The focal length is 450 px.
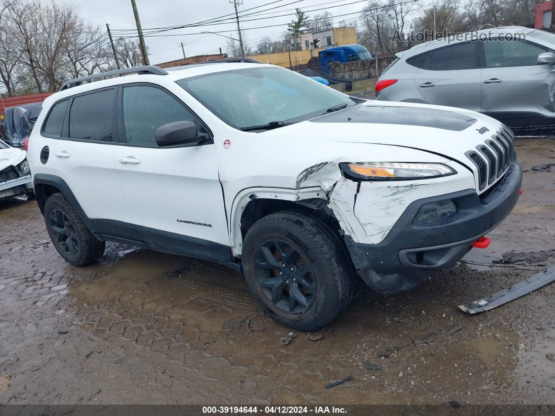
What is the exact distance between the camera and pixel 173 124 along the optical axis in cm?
303

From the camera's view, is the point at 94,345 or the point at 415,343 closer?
the point at 415,343

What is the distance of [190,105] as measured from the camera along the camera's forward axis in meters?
3.29

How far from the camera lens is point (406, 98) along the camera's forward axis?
7215 mm

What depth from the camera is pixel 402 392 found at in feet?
7.94

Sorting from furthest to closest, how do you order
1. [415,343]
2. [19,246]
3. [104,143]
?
1. [19,246]
2. [104,143]
3. [415,343]

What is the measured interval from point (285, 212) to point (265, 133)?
0.55 m

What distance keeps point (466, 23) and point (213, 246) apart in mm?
53529

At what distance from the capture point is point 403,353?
2.71 meters

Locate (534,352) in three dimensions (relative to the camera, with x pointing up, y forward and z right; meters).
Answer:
(-0.81, 2.51, 1.45)

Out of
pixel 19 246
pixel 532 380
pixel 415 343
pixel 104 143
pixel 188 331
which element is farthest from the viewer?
pixel 19 246

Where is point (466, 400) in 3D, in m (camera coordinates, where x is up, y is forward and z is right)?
(-0.98, 2.28, 0.97)

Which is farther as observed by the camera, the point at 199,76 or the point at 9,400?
the point at 199,76

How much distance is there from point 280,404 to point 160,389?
79 cm

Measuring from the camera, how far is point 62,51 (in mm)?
33000

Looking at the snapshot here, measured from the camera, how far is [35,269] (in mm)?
5156

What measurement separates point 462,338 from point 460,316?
235 mm

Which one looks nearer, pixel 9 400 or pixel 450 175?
pixel 450 175

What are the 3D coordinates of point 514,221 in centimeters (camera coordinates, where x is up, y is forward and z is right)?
(-13, 429, 228)

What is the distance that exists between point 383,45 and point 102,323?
6026 cm

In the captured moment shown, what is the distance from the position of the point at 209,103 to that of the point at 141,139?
0.74 m

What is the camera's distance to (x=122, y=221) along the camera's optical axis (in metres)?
4.00

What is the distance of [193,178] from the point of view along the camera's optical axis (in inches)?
128
